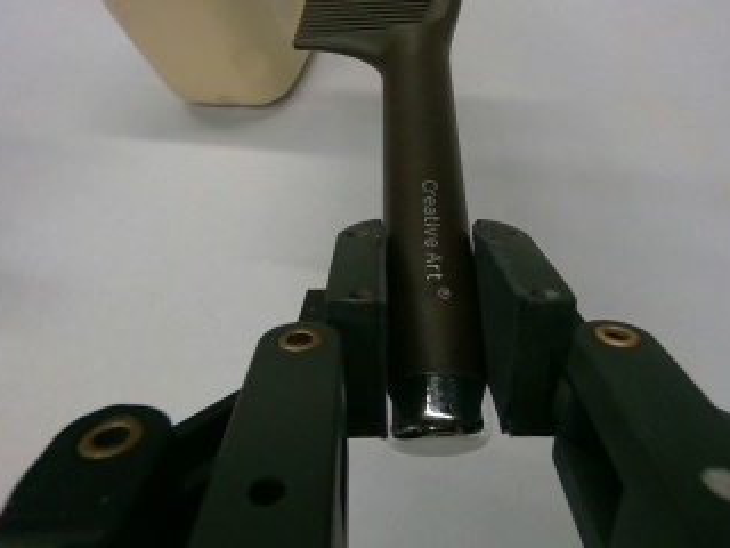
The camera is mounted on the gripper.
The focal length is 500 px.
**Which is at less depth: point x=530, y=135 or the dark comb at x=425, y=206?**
the dark comb at x=425, y=206

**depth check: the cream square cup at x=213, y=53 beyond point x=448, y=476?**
yes

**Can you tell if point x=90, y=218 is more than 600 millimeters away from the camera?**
no

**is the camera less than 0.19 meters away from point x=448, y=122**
yes

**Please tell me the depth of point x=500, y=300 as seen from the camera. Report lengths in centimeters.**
7.7 centimeters

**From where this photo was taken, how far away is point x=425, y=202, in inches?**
3.7 inches

